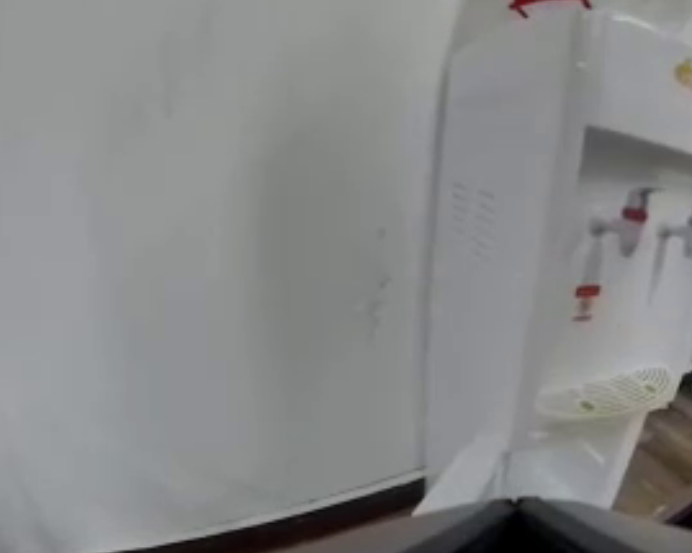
Query: Camera-wise, the surface at (x=641, y=227) or the surface at (x=160, y=441), which is closer?
Result: the surface at (x=641, y=227)
Query: dist the surface at (x=664, y=189) to the surface at (x=160, y=441) (centimetres)?
Result: about 75.4 cm
Query: The surface at (x=245, y=37) — depth (centimetres)?
Result: about 44.9 cm
Query: At what distance from the camera does the surface at (x=232, y=415) appear (centimetres)?
Result: about 59.3 cm
